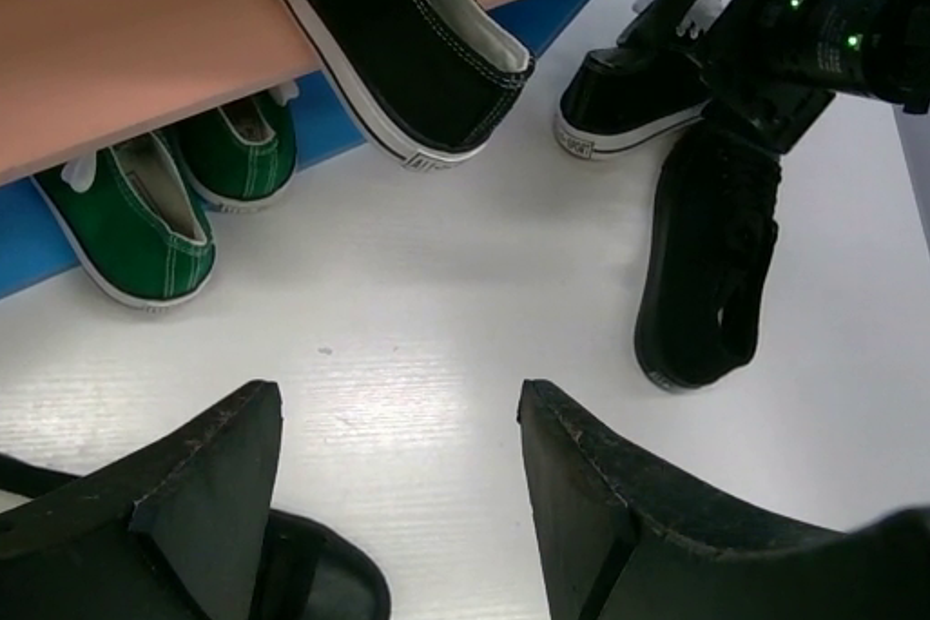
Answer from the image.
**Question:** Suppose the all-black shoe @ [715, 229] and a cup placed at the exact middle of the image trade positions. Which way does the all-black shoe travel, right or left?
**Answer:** left

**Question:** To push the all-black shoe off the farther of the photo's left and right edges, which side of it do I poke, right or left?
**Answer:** right

